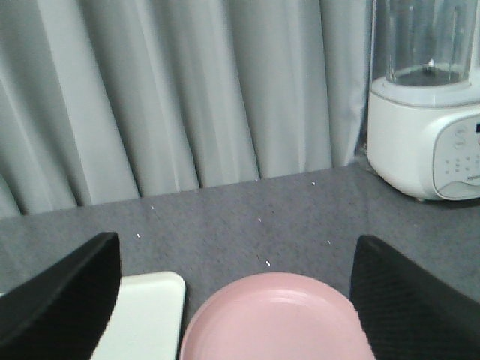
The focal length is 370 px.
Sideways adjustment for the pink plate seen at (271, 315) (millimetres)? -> About 40 mm right, I think.
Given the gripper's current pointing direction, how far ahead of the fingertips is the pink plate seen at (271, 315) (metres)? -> Still 0.248 m.
